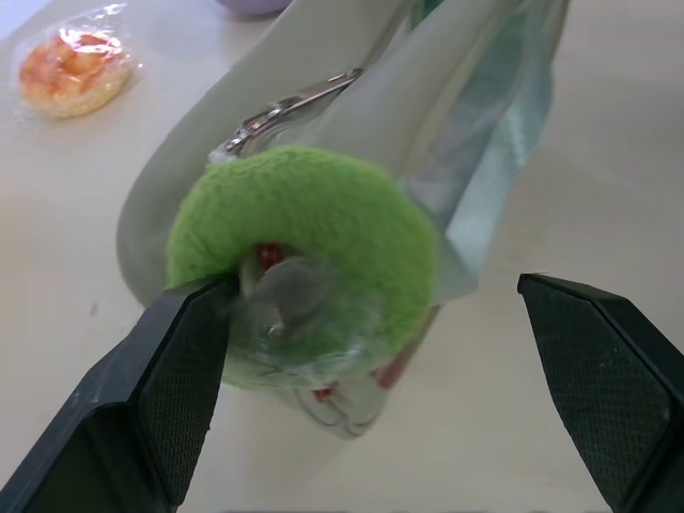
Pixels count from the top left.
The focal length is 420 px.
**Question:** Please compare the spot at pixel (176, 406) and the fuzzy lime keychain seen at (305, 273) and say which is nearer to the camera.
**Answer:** the spot at pixel (176, 406)

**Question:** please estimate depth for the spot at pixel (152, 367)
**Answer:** ~6.3 cm

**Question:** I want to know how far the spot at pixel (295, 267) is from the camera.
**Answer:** ~9.3 cm

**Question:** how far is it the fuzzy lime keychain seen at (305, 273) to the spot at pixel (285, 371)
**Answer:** ~2.5 cm

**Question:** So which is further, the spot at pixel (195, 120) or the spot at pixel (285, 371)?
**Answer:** the spot at pixel (195, 120)

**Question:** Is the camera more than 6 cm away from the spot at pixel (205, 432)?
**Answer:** yes

